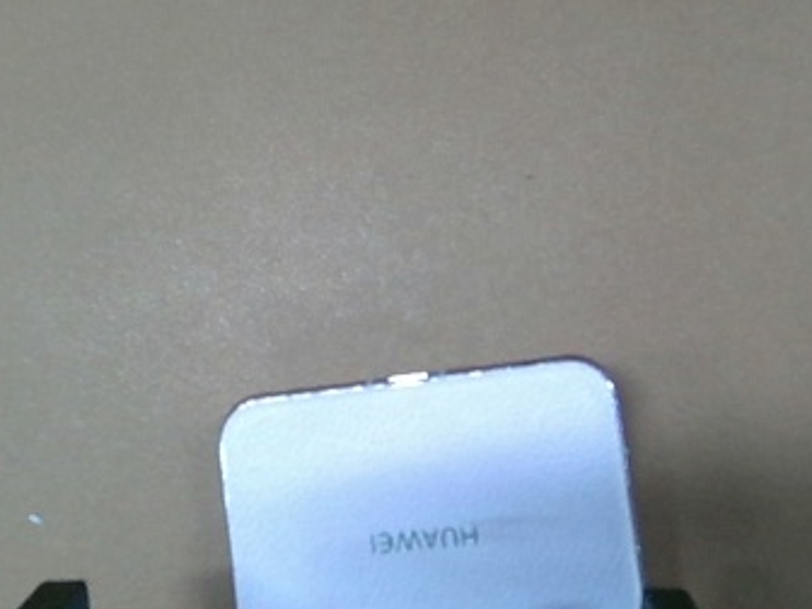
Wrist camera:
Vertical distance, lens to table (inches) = 7
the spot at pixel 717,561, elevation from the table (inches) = 0
